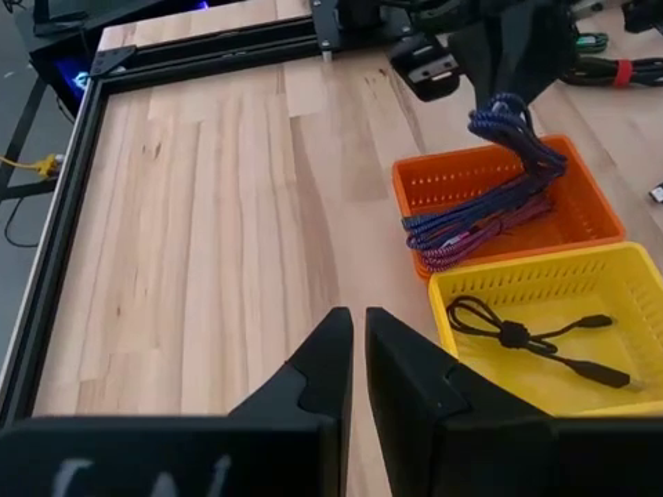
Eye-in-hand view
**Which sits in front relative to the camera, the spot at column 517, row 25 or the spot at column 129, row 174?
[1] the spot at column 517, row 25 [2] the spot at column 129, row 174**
[1] the spot at column 517, row 25

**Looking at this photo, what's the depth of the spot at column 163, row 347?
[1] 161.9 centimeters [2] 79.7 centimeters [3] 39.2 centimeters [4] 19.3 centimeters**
[3] 39.2 centimeters

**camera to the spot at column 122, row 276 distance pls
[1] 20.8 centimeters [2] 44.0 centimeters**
[2] 44.0 centimeters

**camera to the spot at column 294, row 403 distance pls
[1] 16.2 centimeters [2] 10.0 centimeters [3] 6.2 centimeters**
[3] 6.2 centimeters

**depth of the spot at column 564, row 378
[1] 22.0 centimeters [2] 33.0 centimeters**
[2] 33.0 centimeters

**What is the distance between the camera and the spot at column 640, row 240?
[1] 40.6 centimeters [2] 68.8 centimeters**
[1] 40.6 centimeters

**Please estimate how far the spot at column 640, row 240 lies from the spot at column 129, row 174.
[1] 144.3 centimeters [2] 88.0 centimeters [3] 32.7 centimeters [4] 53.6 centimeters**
[4] 53.6 centimeters

